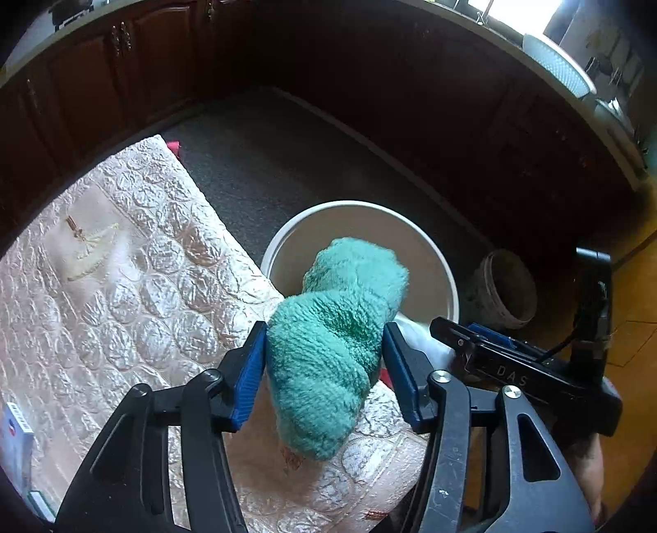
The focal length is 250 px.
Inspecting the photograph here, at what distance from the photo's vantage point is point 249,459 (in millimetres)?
115

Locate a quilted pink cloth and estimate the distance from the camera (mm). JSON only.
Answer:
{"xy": [123, 295], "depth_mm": 159}

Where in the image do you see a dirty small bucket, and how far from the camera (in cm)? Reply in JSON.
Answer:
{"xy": [505, 287], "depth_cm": 82.3}

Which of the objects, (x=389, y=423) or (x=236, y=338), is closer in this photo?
(x=389, y=423)

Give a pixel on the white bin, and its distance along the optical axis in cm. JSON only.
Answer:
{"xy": [446, 275], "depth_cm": 34.6}

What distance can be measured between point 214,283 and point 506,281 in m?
1.021

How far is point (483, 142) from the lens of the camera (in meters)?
0.735

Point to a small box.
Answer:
[14,431]

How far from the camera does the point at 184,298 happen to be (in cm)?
16.7

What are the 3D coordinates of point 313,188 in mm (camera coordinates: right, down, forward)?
(-44, -321, 981)

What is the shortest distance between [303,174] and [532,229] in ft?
3.288

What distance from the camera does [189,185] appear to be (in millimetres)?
213

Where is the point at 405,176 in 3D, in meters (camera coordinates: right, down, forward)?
(0.383, -0.434, 1.106)

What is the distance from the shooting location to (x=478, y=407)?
6.2cm

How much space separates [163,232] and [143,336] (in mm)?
91

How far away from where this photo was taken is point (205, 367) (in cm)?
14.6

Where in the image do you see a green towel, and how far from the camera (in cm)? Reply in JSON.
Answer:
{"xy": [337, 336], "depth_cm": 10.4}

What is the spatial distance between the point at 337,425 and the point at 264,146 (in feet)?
3.866

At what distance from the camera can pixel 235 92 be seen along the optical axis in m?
1.155

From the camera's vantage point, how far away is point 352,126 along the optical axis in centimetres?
112.2
